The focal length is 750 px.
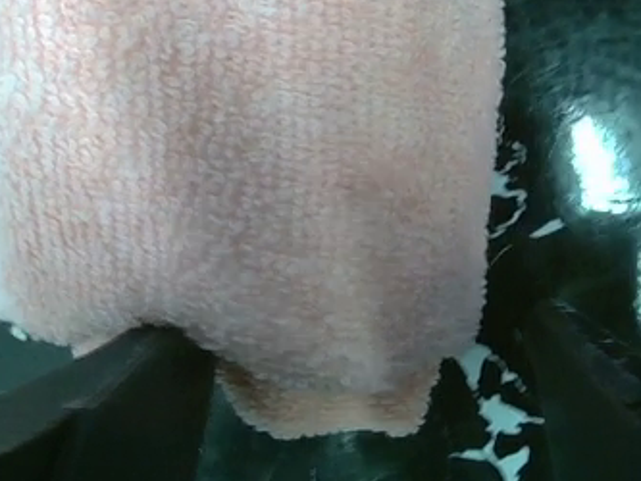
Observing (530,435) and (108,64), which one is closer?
(108,64)

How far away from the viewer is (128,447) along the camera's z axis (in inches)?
3.90

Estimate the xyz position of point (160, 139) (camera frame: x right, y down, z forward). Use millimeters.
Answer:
(-26, -16, 124)

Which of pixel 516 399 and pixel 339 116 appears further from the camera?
pixel 516 399

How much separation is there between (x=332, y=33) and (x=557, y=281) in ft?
0.225

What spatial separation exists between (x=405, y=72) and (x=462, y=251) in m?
0.034

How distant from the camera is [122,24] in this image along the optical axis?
0.403 ft

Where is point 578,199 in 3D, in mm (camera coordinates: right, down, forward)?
(52, -8, 146)

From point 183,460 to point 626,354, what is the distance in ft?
0.239

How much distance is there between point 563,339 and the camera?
4.95 inches

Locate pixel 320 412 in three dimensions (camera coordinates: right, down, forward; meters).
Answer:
(0.000, 0.032, 0.143)

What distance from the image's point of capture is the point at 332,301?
127 millimetres

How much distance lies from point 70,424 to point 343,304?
5.4 centimetres

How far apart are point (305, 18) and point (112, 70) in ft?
0.106

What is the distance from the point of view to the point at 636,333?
0.146 meters

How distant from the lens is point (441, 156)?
127 mm

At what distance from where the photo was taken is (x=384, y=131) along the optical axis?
4.83 inches

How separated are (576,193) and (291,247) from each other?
0.199ft

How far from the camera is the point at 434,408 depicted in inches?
6.19

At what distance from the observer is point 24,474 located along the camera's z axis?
7.2 cm

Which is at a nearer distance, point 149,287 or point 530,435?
point 149,287
